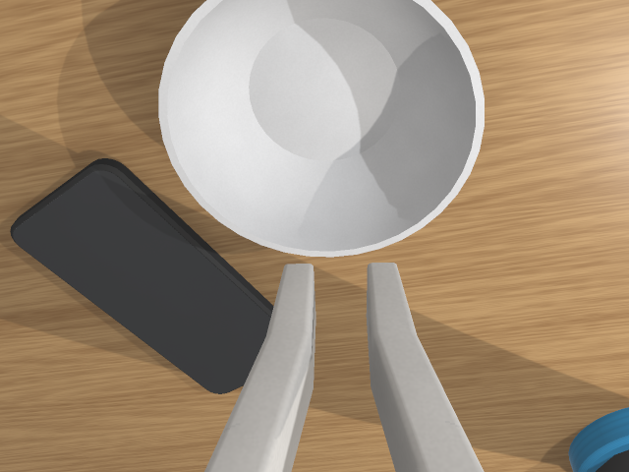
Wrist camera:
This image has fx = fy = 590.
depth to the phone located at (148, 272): 286 millimetres.
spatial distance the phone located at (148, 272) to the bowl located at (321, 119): 116 millimetres.
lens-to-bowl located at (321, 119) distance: 236 millimetres.
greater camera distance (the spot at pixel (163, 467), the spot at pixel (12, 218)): The spot at pixel (163, 467).
